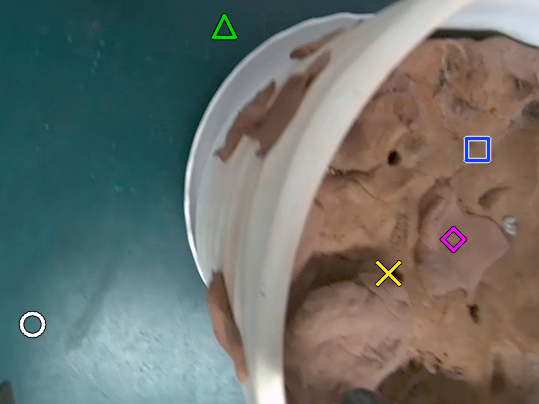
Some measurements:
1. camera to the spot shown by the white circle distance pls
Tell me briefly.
24.2 cm or so.
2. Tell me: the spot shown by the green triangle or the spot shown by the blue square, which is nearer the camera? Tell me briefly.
the spot shown by the blue square
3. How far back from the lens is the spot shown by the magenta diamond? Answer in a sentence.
The camera is 18.1 cm from the spot shown by the magenta diamond.
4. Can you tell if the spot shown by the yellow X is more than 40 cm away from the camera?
No
